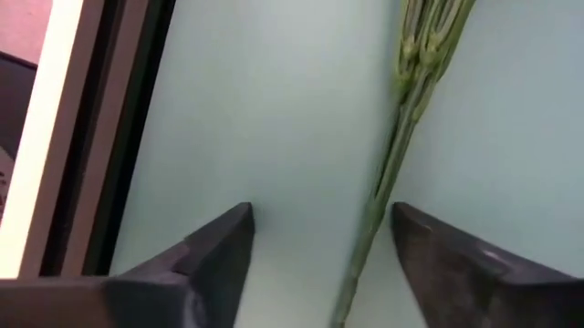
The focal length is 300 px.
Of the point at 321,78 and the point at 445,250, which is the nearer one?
the point at 445,250

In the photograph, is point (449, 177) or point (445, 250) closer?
point (445, 250)

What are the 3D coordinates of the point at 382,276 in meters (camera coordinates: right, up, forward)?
(0.031, -0.039, 0.105)

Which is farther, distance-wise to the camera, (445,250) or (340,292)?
(340,292)

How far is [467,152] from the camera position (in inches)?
3.95

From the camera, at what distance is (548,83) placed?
98 millimetres

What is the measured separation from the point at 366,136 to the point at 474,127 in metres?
0.037

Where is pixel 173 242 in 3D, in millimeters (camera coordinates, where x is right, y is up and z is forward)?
(-43, -27, 104)

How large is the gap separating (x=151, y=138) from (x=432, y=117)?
0.095 m

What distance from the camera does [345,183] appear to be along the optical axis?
101 mm

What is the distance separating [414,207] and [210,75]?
3.26 inches

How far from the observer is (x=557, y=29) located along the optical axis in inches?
3.81

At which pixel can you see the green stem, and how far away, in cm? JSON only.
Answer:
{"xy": [388, 173], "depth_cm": 9.9}

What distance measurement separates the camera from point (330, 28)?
0.097 metres

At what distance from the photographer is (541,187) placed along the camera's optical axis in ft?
0.333

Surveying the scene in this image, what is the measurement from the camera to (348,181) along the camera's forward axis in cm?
10.1

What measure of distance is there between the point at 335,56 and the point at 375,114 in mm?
23

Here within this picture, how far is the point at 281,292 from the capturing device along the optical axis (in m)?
0.105
